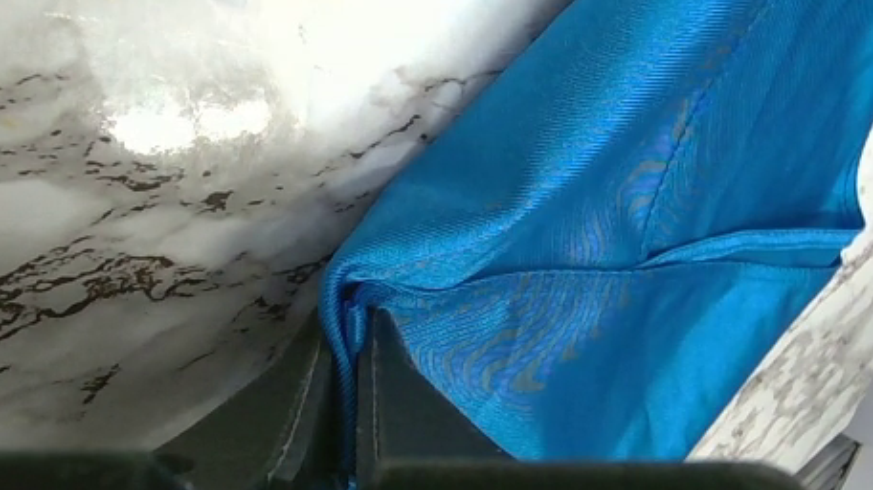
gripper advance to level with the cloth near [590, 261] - 4.5 cm
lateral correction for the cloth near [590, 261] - 6.3 cm to the right
